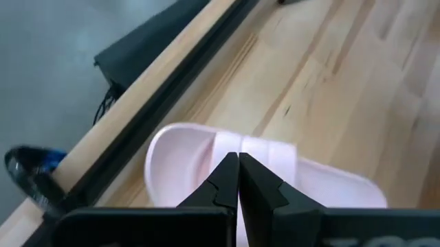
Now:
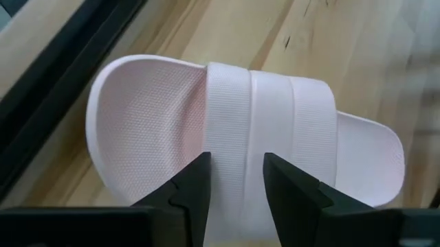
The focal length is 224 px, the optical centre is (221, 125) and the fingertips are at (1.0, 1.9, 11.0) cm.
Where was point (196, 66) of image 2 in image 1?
[211, 132]
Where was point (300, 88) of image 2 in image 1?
[274, 148]
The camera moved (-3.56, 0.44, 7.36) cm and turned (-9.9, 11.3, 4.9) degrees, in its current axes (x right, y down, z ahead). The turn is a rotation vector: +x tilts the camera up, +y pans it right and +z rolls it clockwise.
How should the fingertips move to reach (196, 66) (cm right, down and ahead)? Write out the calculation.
Same point in image 1: (211, 132)
Lens distortion: small
With the camera's turn undone = (211, 132) rotated by (9.9, -11.3, -4.9) degrees = (164, 95)
Shift in x = 164 - 196 = -32 px
Pixels from centre = 164 - 221 = -57 px
Depth = (focal length * move right - pixels from centre * move ahead) / shift = (224 * (-3.56) - (-57) * 7.36) / (-32) = (-797.44 - (-419.52)) / (-32) = -377.92 / (-32) = 11.8 cm
Right of the camera = (x - centre x) * depth / focal length = (196 - 221) * 11.8 / 224 = -1.3 cm
Down from the camera = (y - centre y) * depth / focal length = (66 - 125) * 11.8 / 224 = -3.1 cm
From the fingertips = (right, down, depth) - fingertips = (-1.3, -3.1, 11.8) - (1.0, 1.9, 11.0) = (-2.3, -5.0, 0.8) cm
If I closed now, would that point be between the fingertips? no
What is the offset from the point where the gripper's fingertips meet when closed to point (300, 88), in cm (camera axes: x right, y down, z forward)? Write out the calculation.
Same point in image 1: (274, 148)
Lens distortion: small
With the camera's turn undone = (274, 148) rotated by (9.9, -11.3, -4.9) degrees = (229, 106)
Shift in x = 229 - 300 = -71 px
Pixels from centre = 229 - 221 = 8 px
Depth = (focal length * move right - pixels from centre * move ahead) / shift = (224 * (-3.56) - 8 * 7.36) / (-71) = (-797.44 - 58.88) / (-71) = -856.32 / (-71) = 12.1 cm
Right of the camera = (x - centre x) * depth / focal length = (300 - 221) * 12.1 / 224 = 4.3 cm
Down from the camera = (y - centre y) * depth / focal length = (88 - 125) * 12.1 / 224 = -2.0 cm
From the fingertips = (right, down, depth) - fingertips = (4.3, -2.0, 12.1) - (1.0, 1.9, 11.0) = (3.3, -3.9, 1.1) cm
If I closed now, would that point be between the fingertips? no
